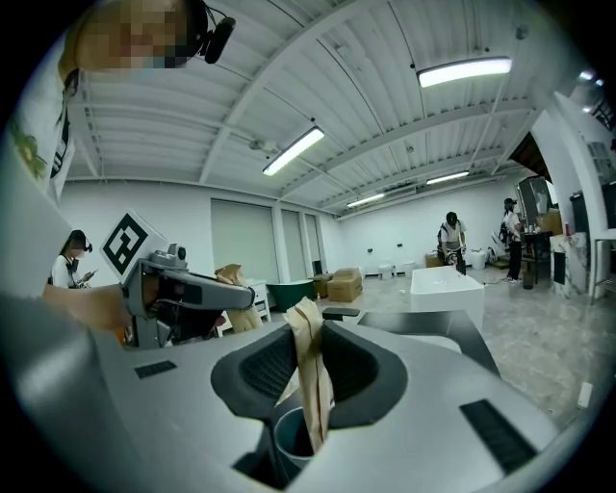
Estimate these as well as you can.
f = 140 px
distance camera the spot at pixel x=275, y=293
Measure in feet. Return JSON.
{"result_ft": 11.5}
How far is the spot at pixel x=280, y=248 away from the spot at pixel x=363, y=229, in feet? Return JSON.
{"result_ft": 11.9}
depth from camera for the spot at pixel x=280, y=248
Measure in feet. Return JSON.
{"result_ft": 13.3}
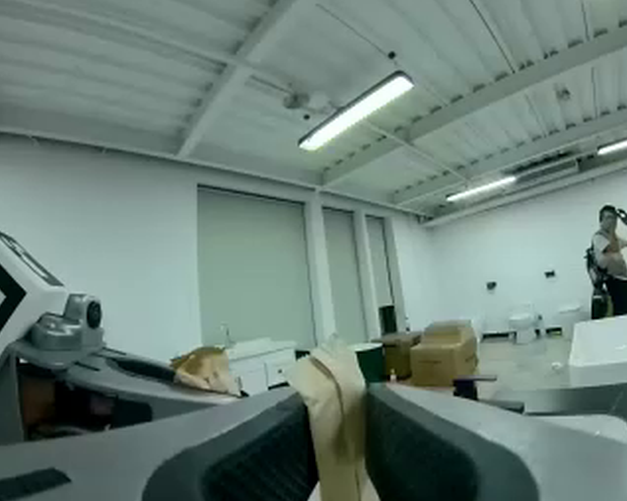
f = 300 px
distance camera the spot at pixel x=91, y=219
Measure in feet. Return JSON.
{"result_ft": 8.9}
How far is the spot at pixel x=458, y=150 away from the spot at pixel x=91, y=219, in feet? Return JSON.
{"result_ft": 15.7}
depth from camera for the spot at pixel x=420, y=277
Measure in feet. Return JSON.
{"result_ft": 18.2}
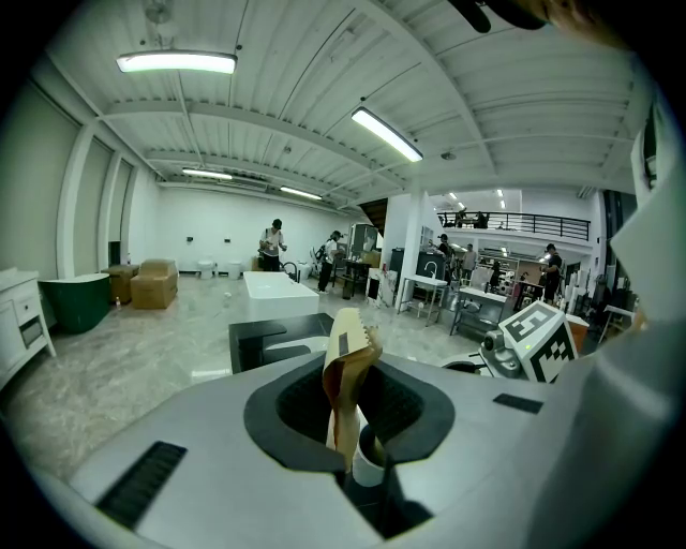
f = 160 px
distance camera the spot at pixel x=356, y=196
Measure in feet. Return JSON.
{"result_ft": 16.9}
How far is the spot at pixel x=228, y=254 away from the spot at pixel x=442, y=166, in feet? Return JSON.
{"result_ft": 21.1}
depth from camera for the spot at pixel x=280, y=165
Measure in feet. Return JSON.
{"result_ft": 11.7}
